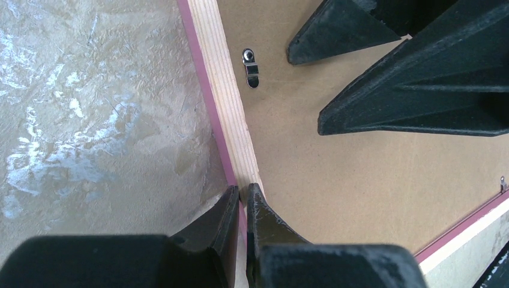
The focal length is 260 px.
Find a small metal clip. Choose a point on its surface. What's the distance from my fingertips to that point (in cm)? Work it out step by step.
Where the fingertips would meet: at (244, 190), depth ≈ 14.8 cm
Small metal clip: at (248, 54), depth ≈ 15.3 cm
Forward = object depth - fingertip depth = 15.3 - 14.8 = 0.5 cm
Right of the fingertips ≈ 0.2 cm
Down from the fingertips ≈ -8.0 cm
Total distance = sqrt(forward^2 + right^2 + down^2) = sqrt(0.5^2 + 0.2^2 + (-8.0)^2) = 8.0 cm
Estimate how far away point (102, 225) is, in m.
0.138
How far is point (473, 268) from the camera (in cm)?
31.4
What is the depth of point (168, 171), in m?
0.149
